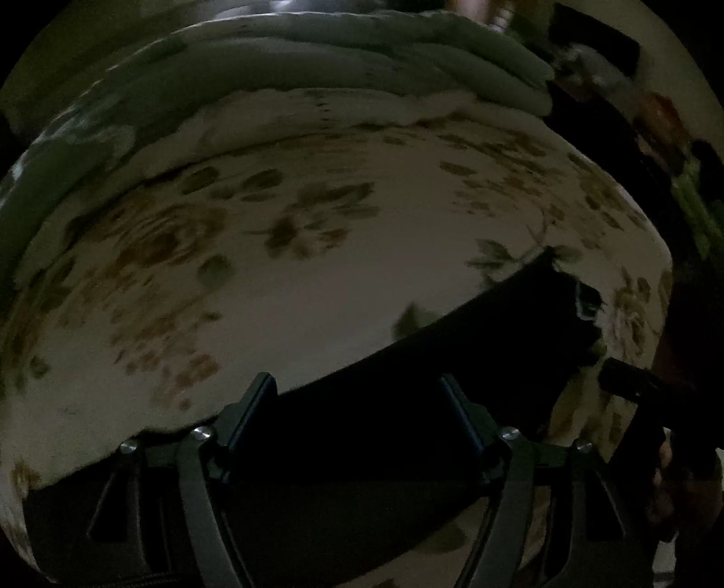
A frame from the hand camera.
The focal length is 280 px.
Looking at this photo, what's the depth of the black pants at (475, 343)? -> Close to 226 mm.
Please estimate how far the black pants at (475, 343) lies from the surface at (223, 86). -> Estimated: 535 mm.
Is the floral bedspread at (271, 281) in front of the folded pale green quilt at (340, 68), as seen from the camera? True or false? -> true
